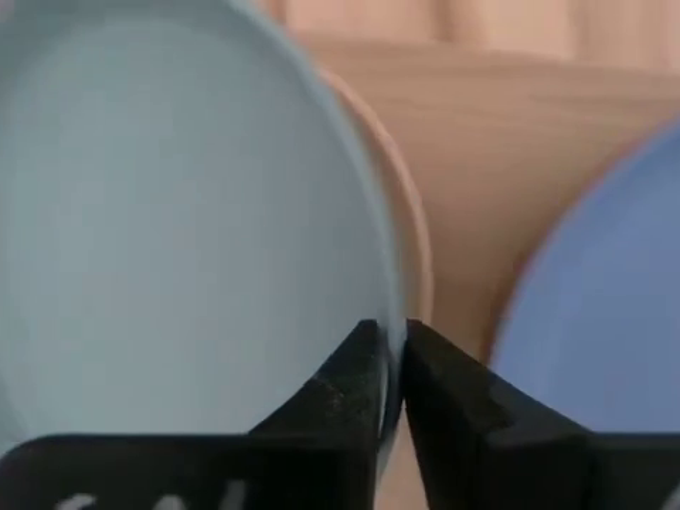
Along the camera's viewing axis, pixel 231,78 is 12.9 cm out.
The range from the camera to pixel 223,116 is 13.2 cm.
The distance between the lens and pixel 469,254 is 17.6 cm.
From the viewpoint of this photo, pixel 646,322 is 14.3 cm away.
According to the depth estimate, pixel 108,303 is 15.9 cm from the camera.
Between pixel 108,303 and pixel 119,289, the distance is 0.7 cm.
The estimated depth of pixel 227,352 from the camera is 14.1 cm.
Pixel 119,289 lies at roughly 15.6 cm from the camera.
